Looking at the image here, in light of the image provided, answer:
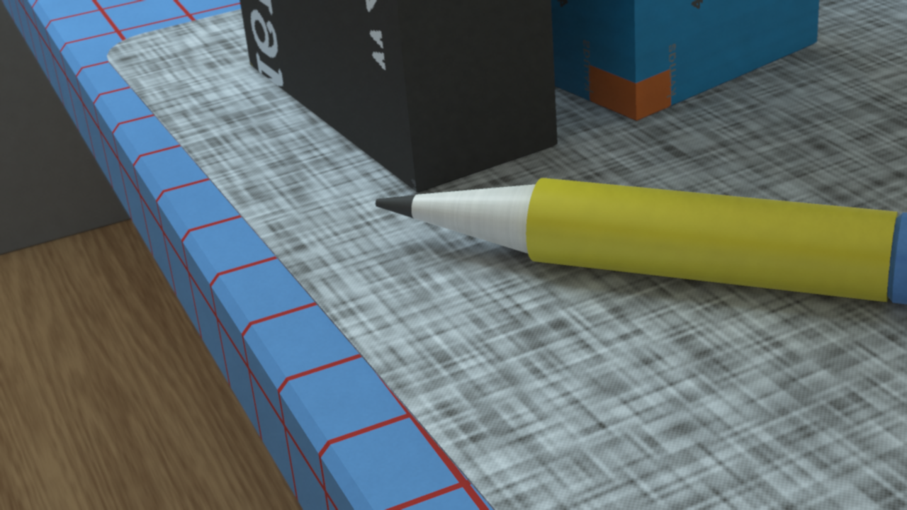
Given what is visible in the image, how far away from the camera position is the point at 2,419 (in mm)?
1601

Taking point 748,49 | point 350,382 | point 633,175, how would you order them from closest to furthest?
point 350,382 < point 633,175 < point 748,49

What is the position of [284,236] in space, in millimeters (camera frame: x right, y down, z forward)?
(-36, -4, 309)

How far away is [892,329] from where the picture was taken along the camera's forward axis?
0.26 meters

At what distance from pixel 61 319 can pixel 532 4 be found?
1547 mm

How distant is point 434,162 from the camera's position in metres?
0.32

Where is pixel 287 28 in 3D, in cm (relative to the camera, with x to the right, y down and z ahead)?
(-4.1, -5.6, 35.7)

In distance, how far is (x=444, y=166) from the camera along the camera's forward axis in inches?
12.62

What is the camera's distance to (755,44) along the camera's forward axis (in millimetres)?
358

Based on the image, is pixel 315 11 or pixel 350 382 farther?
pixel 315 11

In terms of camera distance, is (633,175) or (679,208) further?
(633,175)

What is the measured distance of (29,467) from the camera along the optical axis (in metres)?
1.52

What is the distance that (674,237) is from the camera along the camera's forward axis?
0.27m

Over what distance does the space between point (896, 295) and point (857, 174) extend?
0.186ft

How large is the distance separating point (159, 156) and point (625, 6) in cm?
11.6

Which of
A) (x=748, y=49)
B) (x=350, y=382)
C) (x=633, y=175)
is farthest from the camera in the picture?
(x=748, y=49)

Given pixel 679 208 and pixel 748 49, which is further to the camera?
pixel 748 49

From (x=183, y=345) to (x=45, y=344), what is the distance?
0.17m

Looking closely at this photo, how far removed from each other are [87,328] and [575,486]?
158.9 cm

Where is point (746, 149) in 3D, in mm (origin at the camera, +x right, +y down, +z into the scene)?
(66, -24, 326)

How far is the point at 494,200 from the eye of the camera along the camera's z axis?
28.7 centimetres

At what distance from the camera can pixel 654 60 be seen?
13.31 inches

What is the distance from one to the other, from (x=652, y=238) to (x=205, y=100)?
0.486 feet
